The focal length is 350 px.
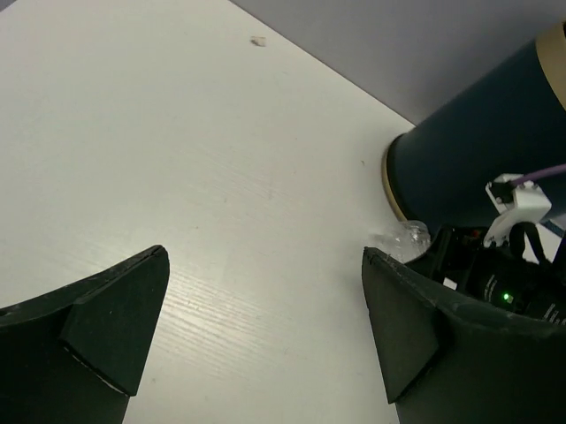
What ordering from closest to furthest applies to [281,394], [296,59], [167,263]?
1. [167,263]
2. [281,394]
3. [296,59]

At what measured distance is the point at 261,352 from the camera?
375 millimetres

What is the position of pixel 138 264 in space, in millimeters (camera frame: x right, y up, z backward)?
(-47, -17, -118)

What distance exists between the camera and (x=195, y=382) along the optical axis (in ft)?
1.101

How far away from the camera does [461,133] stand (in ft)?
1.503

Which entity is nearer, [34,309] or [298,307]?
[34,309]

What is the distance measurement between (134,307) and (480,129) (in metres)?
0.463

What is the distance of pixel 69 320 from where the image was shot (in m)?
0.079

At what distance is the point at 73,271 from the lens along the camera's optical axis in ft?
1.071

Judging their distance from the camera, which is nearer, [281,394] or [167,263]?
[167,263]

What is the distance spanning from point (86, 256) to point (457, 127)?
0.476m

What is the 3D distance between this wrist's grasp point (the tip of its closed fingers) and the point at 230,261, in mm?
259

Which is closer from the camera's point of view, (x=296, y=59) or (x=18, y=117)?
(x=18, y=117)

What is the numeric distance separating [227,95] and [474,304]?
1.544ft

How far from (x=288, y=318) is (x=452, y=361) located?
1.137ft

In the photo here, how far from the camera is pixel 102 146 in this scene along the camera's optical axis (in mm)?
387

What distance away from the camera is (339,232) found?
491 millimetres

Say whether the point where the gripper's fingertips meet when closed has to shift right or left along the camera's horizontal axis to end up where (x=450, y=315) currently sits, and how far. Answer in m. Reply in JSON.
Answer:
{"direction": "right", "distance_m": 0.043}

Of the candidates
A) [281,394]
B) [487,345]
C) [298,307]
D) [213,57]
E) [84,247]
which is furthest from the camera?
[213,57]

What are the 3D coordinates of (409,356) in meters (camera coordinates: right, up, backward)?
(0.037, -0.039, -0.095)

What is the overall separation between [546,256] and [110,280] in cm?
88.3

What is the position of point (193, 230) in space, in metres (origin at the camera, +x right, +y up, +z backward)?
(-0.095, -0.018, -0.396)

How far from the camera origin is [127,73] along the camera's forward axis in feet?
1.435

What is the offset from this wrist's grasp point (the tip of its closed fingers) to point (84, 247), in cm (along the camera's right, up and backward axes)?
(-18.3, -1.5, -18.9)

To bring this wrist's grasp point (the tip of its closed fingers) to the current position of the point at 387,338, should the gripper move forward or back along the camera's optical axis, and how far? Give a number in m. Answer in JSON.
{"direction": "back", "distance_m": 0.036}

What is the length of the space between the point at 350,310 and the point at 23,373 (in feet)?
1.376

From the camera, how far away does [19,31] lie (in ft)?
1.296
